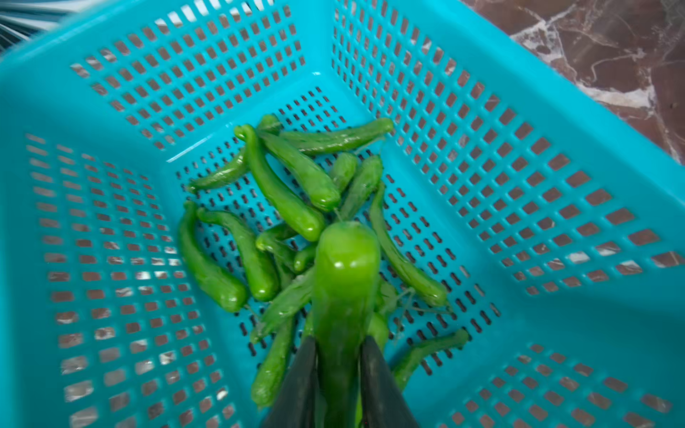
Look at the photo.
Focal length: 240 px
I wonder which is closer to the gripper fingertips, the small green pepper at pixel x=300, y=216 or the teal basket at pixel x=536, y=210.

The small green pepper

